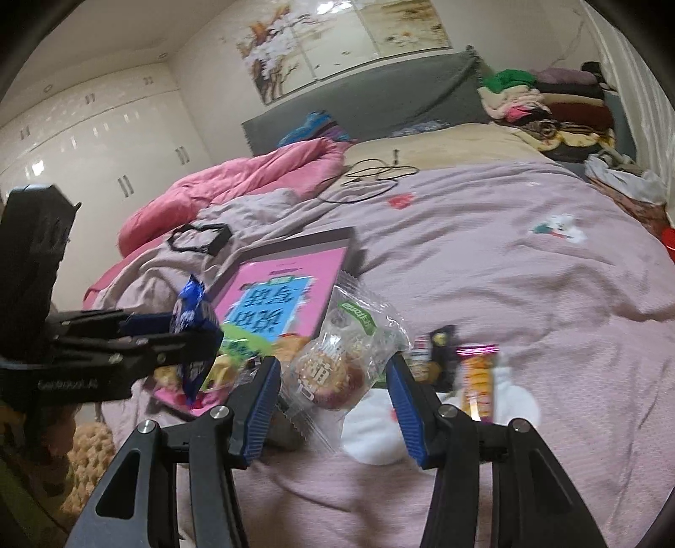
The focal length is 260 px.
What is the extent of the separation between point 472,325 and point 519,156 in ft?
2.42

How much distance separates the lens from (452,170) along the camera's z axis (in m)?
0.54

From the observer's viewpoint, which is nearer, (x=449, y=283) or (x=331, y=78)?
(x=449, y=283)

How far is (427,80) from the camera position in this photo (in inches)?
52.08

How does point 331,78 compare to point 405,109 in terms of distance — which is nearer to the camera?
point 405,109

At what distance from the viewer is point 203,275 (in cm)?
46.3

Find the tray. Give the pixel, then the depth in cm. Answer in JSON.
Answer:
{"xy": [295, 241], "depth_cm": 41.7}

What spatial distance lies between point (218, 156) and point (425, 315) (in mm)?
3143

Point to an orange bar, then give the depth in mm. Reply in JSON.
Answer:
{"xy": [477, 380], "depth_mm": 149}

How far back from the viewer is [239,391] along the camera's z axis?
0.299ft

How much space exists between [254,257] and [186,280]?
0.15 metres

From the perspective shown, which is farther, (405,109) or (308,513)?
(405,109)

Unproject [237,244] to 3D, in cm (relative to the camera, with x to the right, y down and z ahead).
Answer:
(-21.4, -11.2, 53.7)

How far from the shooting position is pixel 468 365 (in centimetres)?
16.0

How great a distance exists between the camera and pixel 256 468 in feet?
0.54

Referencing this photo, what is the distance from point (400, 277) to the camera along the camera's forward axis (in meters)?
0.29

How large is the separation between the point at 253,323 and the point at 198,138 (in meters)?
3.15

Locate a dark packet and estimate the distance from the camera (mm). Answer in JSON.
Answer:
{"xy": [441, 350], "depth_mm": 176}

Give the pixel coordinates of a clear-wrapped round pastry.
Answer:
(333, 367)

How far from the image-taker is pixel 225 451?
6.3cm

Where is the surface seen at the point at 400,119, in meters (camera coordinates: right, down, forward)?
(0.494, -1.329, 1.583)
